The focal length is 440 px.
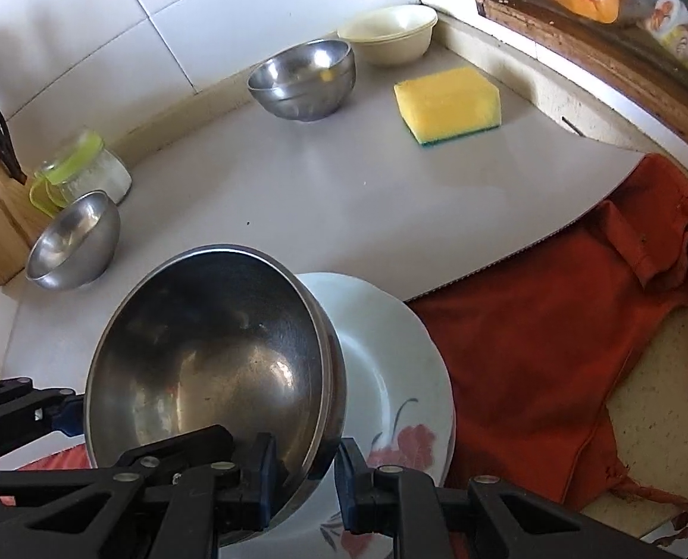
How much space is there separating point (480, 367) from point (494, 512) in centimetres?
15.9

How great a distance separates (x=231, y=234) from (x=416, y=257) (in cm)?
15.8

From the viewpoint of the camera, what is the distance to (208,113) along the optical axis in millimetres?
525

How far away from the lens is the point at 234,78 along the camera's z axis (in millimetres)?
508

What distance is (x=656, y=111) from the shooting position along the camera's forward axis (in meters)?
0.22

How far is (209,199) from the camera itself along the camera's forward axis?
40.4cm

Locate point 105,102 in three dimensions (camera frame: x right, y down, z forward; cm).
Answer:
(-29.4, -23.7, 47.9)

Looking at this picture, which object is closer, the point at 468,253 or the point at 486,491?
the point at 486,491

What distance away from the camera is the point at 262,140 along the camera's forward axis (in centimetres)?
44.2

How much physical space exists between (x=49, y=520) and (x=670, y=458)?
10.25 inches

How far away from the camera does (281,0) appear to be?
1.503 ft

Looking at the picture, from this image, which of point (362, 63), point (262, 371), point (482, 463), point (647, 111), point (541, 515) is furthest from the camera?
point (362, 63)

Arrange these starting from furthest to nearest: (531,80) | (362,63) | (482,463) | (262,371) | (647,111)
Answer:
(362,63)
(531,80)
(647,111)
(482,463)
(262,371)

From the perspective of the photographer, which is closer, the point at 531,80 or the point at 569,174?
the point at 569,174

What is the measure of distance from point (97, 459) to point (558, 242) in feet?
0.88

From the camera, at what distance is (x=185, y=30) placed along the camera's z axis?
452mm

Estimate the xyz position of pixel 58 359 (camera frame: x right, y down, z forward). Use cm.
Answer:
(-25.7, 6.6, 34.0)

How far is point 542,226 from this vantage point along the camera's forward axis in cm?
25.6

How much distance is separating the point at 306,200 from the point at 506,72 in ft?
0.73

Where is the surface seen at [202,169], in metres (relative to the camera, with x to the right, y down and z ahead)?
(-0.147, -0.119, 0.449)

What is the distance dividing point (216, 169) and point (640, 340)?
398mm

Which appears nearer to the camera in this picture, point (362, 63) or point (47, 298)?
point (47, 298)

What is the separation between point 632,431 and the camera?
190 millimetres
